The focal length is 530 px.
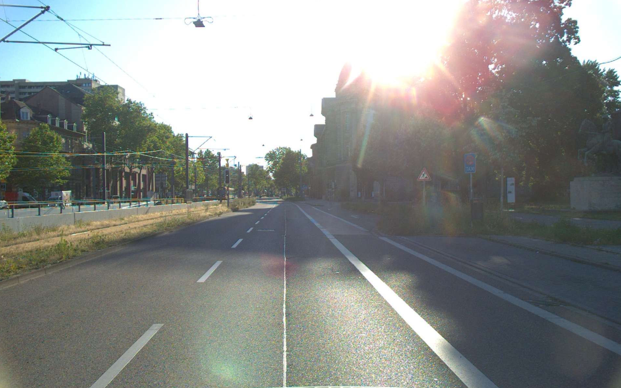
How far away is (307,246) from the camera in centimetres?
1535

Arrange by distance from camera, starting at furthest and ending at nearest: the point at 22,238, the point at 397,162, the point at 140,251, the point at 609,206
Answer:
the point at 397,162 > the point at 609,206 > the point at 22,238 > the point at 140,251

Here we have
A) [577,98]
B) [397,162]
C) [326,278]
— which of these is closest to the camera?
[326,278]

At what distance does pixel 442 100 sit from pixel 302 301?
40.4 metres

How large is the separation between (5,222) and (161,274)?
10610 millimetres

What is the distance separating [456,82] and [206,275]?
33.4 m

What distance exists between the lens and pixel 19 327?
6.03 metres

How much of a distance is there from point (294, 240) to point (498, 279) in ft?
29.4

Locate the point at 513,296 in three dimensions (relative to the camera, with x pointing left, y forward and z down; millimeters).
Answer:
(-3097, 8017, 1489)

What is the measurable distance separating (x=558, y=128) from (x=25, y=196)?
68.8m

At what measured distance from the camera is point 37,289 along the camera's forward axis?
27.8ft

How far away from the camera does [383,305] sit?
24.1 ft

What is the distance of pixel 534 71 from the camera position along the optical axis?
38.2m

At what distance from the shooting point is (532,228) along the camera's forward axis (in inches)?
718

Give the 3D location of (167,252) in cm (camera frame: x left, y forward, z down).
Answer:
(370, 1370, 145)

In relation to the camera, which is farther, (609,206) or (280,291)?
(609,206)

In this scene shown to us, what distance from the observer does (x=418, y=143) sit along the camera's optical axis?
32.4 metres

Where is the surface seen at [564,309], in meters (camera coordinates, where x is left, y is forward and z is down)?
(-3.44, 7.10, 1.49)

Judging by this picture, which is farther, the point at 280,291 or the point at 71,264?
the point at 71,264

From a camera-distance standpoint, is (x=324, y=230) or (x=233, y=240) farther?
(x=324, y=230)

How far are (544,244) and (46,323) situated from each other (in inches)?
466

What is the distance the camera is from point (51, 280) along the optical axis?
9.33 meters

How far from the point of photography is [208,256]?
12.9 meters
